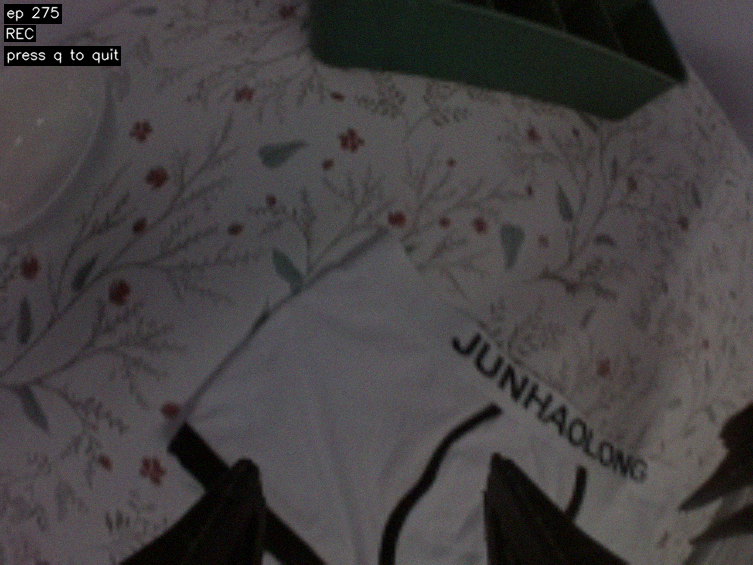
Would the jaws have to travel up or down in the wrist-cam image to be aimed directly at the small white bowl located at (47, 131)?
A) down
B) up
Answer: B)
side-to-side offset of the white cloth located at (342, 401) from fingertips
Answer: 1.8 centimeters left
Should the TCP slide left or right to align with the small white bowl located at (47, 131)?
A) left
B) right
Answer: A)
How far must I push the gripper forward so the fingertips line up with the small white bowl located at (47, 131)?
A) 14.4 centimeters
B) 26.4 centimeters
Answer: A)
